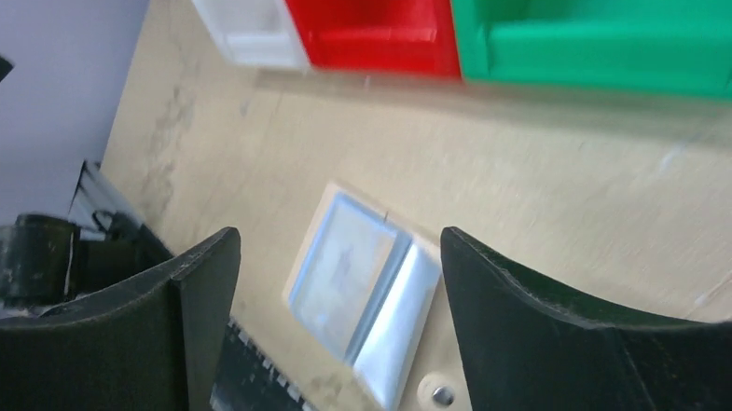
With respect to the red bin @ (370, 10), the fingertips show up on the left side of the frame.
Along the image's vertical axis, the red bin @ (370, 10) is displaced from the beige bifold card holder @ (365, 294) in this direction: up.
To line up with the beige bifold card holder @ (365, 294), the gripper should sidestep right.
